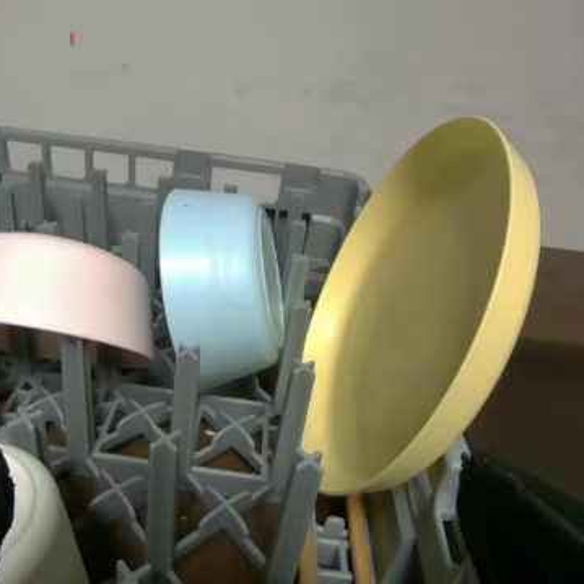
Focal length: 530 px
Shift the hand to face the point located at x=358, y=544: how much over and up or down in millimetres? 61 to the right and 142 down
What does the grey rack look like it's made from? Plastic
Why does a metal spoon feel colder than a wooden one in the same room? Metal conducts heat away from your hand faster than wood does.
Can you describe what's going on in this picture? A grey dish rack with upright prongs holds several pastel pieces of dishware, including a pink one, a light blue one and a large shallow yellow one. A rounded white object is partly visible at the lower left, and a plain pale wall fills the background.
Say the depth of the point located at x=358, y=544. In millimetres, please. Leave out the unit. 246
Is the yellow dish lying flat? No, it's tilted up on its side.
